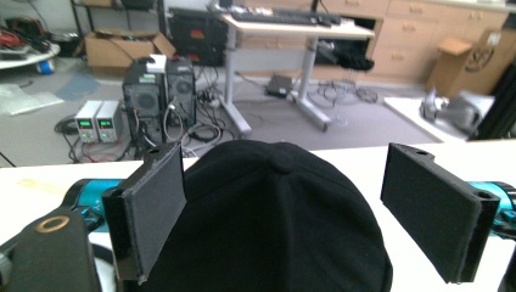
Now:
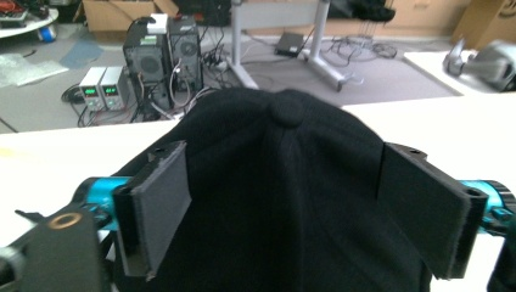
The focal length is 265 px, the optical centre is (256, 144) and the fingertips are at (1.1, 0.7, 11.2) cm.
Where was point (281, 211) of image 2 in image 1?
[276, 233]
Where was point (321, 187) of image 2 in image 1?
[307, 218]
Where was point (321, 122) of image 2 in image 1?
[306, 170]
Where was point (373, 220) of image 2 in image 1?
[345, 245]
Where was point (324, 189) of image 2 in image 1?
[308, 218]
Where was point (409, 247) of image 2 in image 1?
[374, 266]
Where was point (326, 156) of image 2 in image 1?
[310, 194]
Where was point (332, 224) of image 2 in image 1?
[314, 246]
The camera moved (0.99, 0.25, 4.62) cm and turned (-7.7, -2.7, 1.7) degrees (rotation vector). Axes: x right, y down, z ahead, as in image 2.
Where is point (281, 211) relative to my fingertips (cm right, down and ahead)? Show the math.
In image 1: (276, 233)
Lens distortion: small
Without the rotation = (276, 233) rotated by (7.7, 2.7, -1.7) degrees = (290, 194)
Disparity in y = 194 - 211 = -17 px
Pixels from centre = 194 - 144 = 50 px
Depth = (focal length · move down - pixels from centre · move ahead) / disparity = (265 · 0.25 - 50 · 4.62) / (-17) = (66.25 - 231) / (-17) = -164.75 / (-17) = 9.7 cm
Right of the camera = (x - centre x) · depth / focal length = (281 - 256) · 9.7 / 265 = 0.9 cm
Down from the camera = (y - centre y) · depth / focal length = (211 - 144) · 9.7 / 265 = 2.5 cm
Offset = (right, down, depth) - fingertips = (0.9, 2.5, 9.7) - (1.1, 0.7, 11.2) = (-0.2, 1.8, -1.5) cm
If I closed now, would that point be between the fingertips? maybe
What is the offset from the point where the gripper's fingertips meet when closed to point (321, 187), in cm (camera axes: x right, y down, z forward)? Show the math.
In image 1: (307, 218)
Lens distortion: small
Without the rotation = (307, 218) rotated by (7.7, 2.7, -1.7) degrees = (320, 180)
Disparity in y = 180 - 187 = -7 px, too small to triangulate
Depth ≈ 12.2 cm
Right of the camera = (x - centre x) · depth / focal length = (321 - 256) · 12.2 / 265 = 3.0 cm
Down from the camera = (y - centre y) · depth / focal length = (187 - 144) · 12.2 / 265 = 2.0 cm
Offset = (right, down, depth) - fingertips = (3.0, 2.0, 12.2) - (1.1, 0.7, 11.2) = (1.9, 1.3, 1.0) cm
If I closed now, would that point be between the fingertips? maybe
